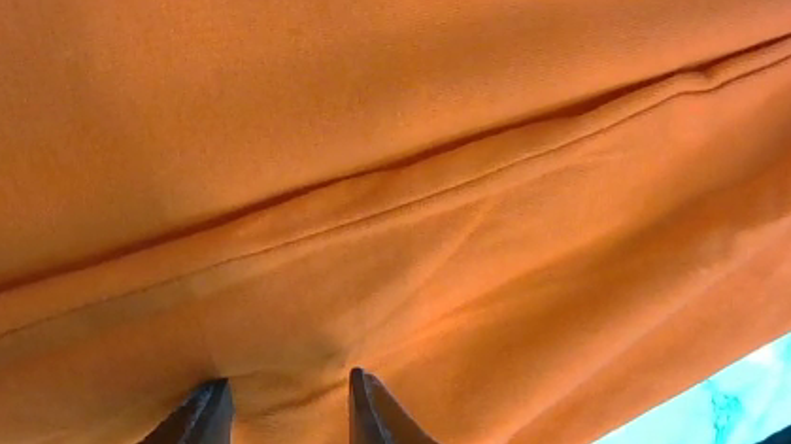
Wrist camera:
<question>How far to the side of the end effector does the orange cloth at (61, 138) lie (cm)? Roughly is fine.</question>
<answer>left 3</answer>
